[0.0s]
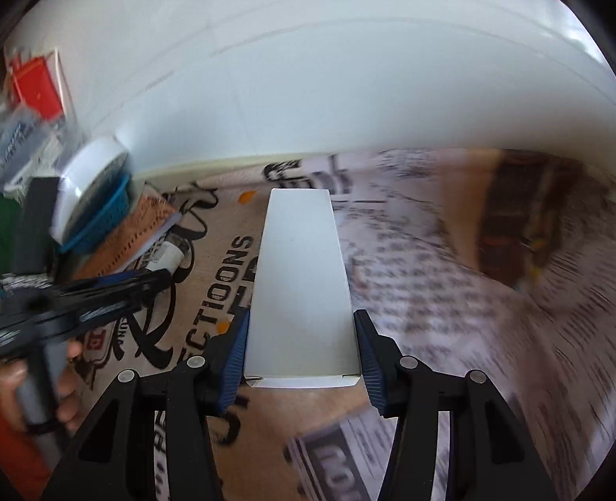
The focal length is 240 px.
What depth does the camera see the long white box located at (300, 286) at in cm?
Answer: 13.2 cm
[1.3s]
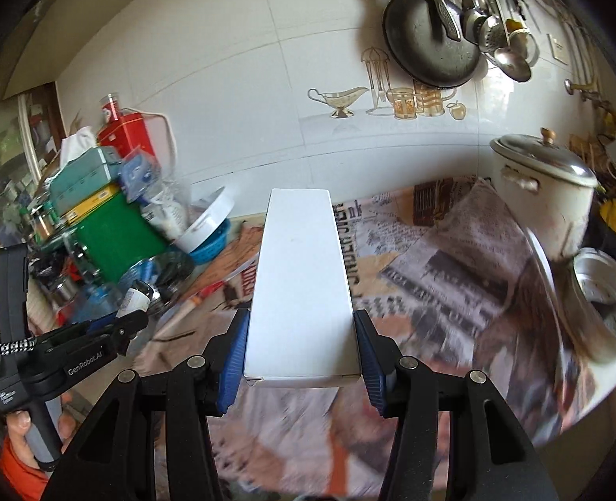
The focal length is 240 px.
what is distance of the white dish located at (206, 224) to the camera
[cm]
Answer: 47.0 cm
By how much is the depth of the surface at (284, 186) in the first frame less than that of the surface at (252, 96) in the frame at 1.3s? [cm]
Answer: 18.3 cm
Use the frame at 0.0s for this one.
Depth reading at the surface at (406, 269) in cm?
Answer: 18.5 cm
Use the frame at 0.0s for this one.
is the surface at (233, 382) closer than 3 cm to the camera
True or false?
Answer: false
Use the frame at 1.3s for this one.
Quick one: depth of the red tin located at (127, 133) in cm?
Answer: 43.0 cm
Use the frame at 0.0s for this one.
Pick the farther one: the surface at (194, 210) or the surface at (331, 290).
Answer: the surface at (194, 210)
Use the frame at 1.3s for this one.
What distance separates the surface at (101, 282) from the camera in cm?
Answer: 37.5 cm
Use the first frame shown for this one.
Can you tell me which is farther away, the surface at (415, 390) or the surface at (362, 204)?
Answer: the surface at (362, 204)
